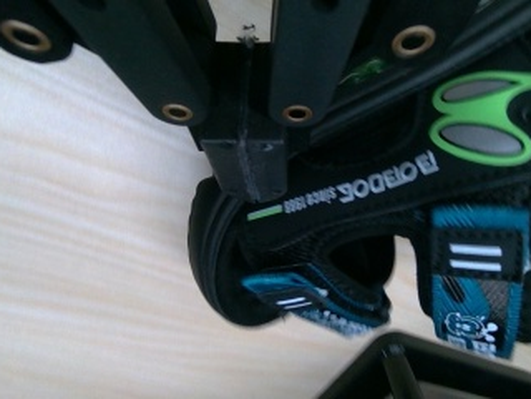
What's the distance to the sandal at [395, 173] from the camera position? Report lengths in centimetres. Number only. 10.2
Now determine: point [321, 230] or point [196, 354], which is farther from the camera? point [196, 354]
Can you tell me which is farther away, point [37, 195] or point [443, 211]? point [37, 195]
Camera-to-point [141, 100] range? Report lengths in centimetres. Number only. 6.9
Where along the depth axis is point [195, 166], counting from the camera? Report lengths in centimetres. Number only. 16.2
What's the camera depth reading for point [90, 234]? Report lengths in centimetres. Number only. 17.8
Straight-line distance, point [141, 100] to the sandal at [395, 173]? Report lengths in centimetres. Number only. 7.0
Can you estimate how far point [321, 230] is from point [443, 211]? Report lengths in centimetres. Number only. 3.3
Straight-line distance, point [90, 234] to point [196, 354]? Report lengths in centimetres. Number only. 10.3
